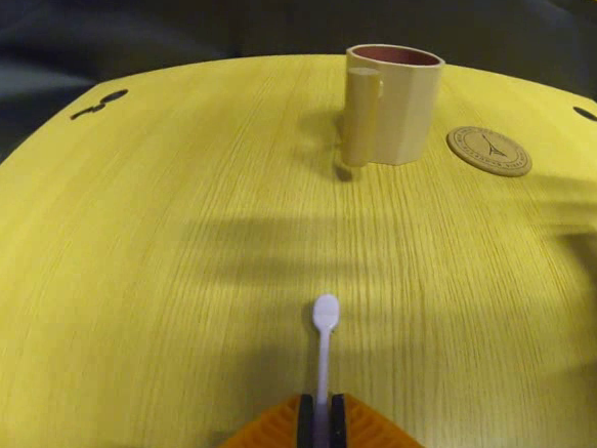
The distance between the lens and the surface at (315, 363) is 0.15 meters.
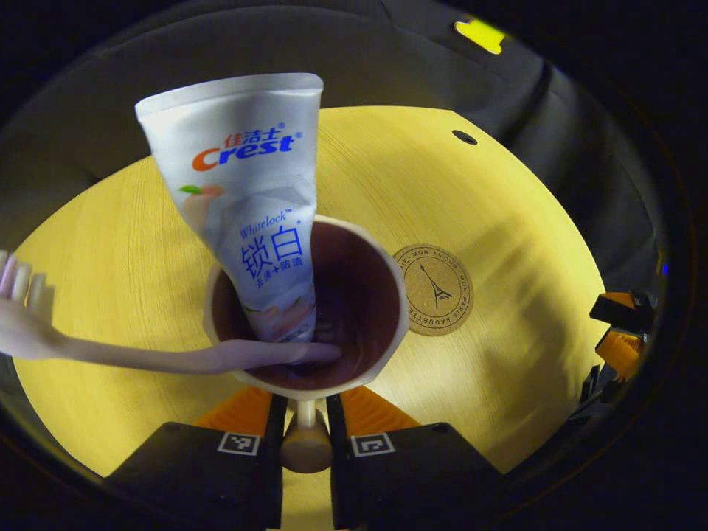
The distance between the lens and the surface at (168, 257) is 0.16 meters.
